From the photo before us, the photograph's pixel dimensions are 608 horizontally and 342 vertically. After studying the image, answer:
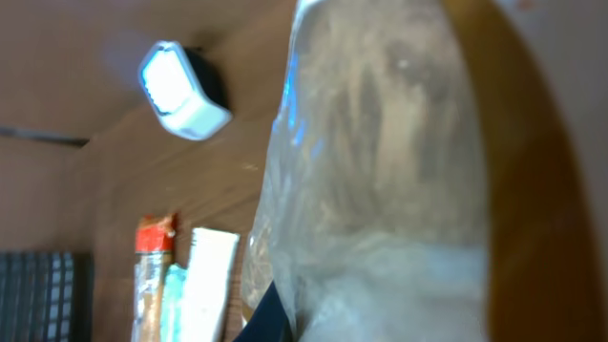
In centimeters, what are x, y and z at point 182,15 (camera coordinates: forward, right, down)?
(46.4, -18.4, -23.6)

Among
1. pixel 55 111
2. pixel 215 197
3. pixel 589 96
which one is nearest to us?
pixel 589 96

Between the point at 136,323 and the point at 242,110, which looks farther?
the point at 136,323

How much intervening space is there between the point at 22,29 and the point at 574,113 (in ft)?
2.273

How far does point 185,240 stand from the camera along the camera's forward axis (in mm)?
500

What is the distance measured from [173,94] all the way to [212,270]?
0.253 m

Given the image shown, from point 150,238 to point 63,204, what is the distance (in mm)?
667

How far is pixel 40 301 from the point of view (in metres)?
0.644

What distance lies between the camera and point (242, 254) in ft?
1.345

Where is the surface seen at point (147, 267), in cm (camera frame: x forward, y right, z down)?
(49.9, -25.5, 15.8)

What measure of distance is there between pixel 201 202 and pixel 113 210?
35.4cm

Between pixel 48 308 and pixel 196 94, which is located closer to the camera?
pixel 196 94

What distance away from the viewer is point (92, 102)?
2.324 ft

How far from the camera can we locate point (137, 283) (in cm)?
50.6

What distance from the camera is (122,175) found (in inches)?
27.06

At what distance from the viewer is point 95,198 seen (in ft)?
2.555

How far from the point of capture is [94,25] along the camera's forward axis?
1.538ft

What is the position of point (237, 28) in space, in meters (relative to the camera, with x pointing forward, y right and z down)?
(0.478, -0.104, -0.222)

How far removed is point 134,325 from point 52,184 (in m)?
0.814

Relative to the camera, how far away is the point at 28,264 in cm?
64.1

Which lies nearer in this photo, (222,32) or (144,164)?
(222,32)

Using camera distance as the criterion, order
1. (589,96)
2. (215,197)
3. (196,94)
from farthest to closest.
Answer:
1. (215,197)
2. (196,94)
3. (589,96)

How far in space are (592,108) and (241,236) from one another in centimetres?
36.9
